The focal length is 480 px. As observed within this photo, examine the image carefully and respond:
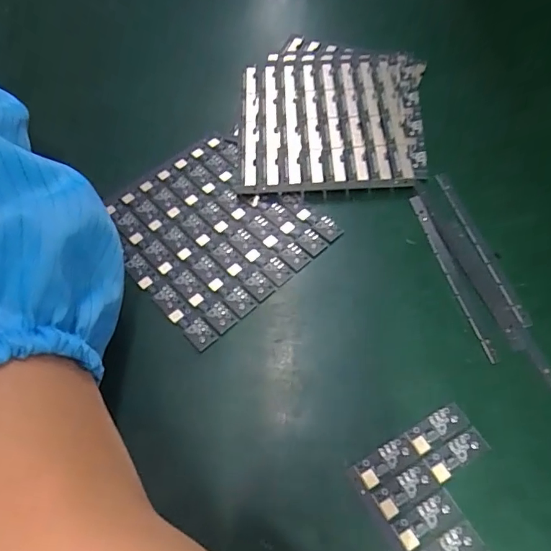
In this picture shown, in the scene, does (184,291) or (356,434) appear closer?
(356,434)

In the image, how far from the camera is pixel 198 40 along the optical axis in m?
0.422

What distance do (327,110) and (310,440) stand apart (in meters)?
0.188

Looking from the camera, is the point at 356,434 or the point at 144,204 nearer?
the point at 356,434

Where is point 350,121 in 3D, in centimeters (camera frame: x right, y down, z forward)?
(4.4, -9.0, 28.1)

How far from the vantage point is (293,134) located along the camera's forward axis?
0.915 ft

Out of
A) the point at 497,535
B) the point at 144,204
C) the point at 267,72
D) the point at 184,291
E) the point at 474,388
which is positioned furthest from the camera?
the point at 267,72

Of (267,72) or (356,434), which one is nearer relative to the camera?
(356,434)

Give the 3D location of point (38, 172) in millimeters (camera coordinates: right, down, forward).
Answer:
(-93, -40, 188)

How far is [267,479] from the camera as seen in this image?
0.626 ft

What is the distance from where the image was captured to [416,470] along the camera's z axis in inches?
7.47

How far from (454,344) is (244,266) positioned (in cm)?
10.6

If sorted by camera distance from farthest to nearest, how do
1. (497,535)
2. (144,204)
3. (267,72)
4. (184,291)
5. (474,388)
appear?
(267,72) > (144,204) > (184,291) > (474,388) > (497,535)

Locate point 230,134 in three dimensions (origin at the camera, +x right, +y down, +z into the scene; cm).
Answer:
(-2.7, -8.5, 28.7)

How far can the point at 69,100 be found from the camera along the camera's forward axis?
332mm

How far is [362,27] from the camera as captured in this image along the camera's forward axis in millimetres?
448

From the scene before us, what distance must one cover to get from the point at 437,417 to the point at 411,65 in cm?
22.5

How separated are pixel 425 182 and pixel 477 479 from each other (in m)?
0.153

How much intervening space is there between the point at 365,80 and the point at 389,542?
25.1 centimetres

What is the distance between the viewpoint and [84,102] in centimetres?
32.8

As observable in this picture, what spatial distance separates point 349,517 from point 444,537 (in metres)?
0.035

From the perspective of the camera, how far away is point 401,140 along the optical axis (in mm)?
273

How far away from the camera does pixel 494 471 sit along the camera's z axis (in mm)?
190
